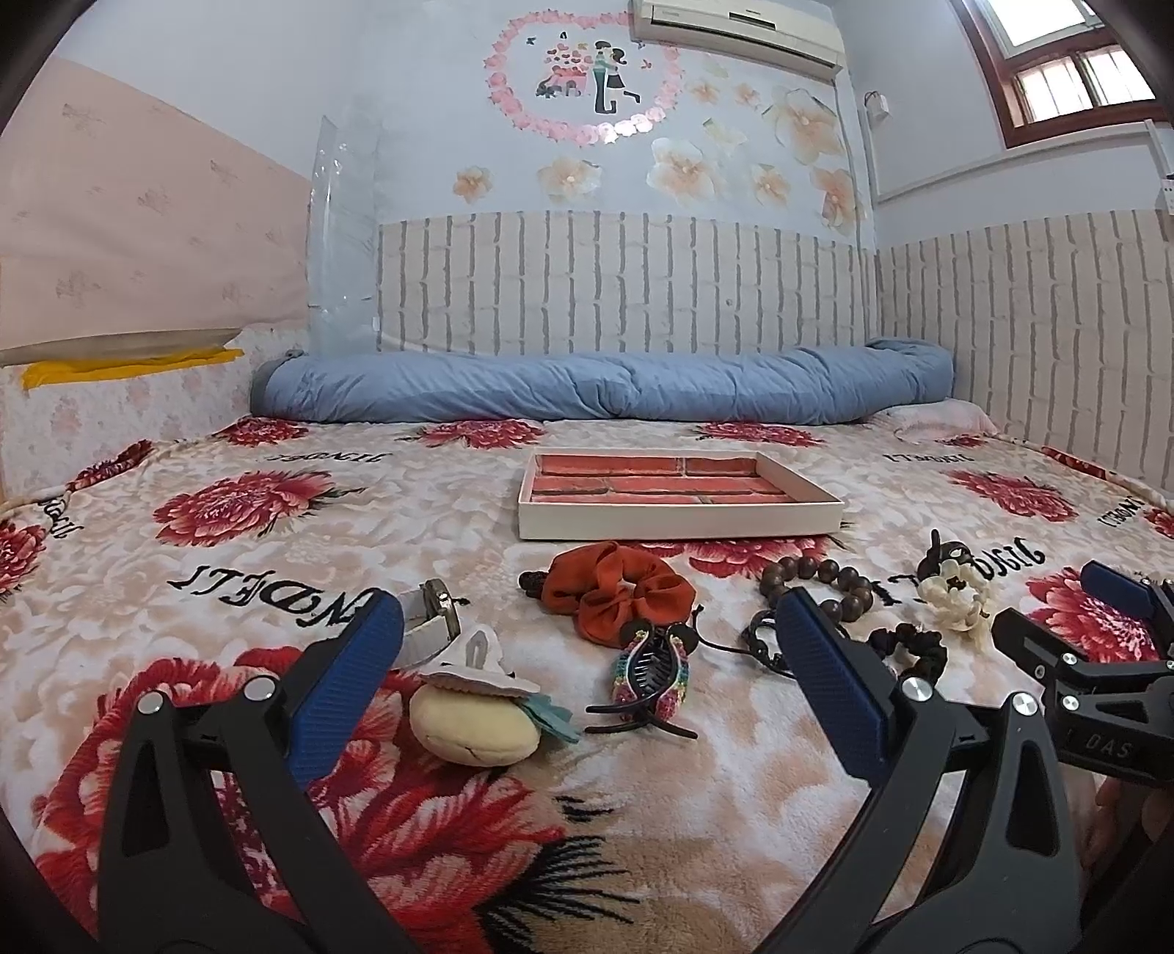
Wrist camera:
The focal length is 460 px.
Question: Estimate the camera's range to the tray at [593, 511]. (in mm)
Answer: Estimated at 411 mm.

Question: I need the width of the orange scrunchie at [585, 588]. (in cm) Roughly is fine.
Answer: It's about 9 cm across.

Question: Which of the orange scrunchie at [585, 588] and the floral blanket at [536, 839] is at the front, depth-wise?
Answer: the floral blanket

